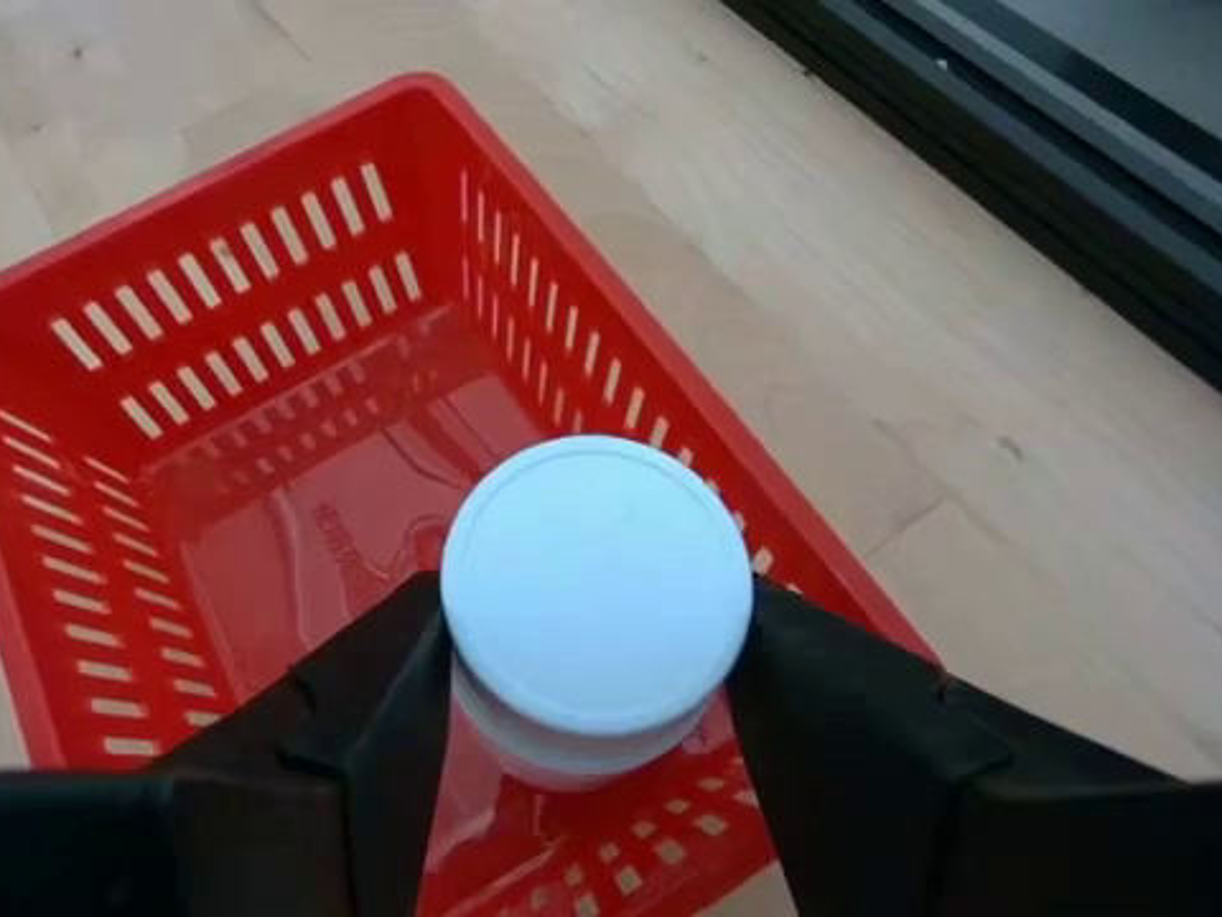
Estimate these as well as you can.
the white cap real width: 0.035 m
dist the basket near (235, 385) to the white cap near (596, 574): 0.127 m
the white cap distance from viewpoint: 0.094 m
